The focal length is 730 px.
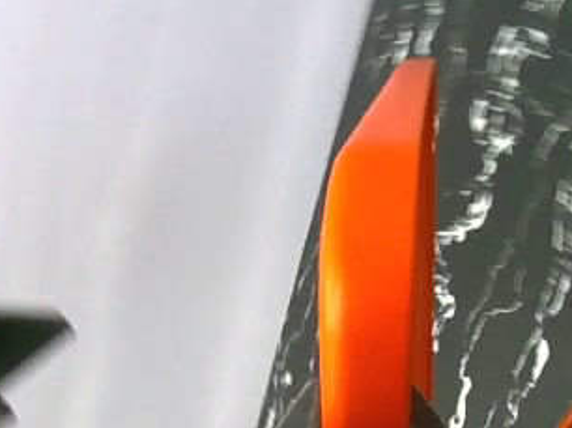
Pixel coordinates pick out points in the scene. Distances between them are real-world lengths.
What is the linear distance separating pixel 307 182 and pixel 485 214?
0.280 meters

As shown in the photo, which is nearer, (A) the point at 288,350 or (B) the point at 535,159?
(B) the point at 535,159

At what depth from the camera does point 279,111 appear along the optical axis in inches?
30.67

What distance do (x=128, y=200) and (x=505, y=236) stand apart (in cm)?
39.1

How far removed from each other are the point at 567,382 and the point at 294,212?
0.408m

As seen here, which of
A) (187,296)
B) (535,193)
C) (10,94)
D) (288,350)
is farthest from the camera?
(187,296)

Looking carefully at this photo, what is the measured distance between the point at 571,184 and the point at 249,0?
408mm

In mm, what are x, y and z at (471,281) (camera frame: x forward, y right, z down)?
(512, 133, 48)

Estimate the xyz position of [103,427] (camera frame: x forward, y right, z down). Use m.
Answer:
(0.775, -0.191, 0.225)

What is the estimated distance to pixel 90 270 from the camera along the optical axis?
29.05 inches

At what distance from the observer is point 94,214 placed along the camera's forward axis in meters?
0.729

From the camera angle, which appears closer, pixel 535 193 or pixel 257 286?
pixel 535 193

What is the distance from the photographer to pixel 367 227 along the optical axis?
0.322 ft

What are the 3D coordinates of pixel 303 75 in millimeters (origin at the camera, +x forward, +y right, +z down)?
(781, 21, -140)

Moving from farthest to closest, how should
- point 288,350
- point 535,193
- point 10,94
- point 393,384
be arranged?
1. point 288,350
2. point 10,94
3. point 535,193
4. point 393,384

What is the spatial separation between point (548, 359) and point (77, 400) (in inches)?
19.96

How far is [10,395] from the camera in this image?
732 mm

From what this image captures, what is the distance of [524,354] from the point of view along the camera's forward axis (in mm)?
450

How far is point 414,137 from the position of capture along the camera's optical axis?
11.0cm

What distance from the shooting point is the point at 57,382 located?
0.747 m

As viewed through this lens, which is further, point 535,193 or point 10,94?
point 10,94

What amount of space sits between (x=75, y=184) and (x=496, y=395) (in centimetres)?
44.2

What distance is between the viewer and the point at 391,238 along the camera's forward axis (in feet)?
0.318
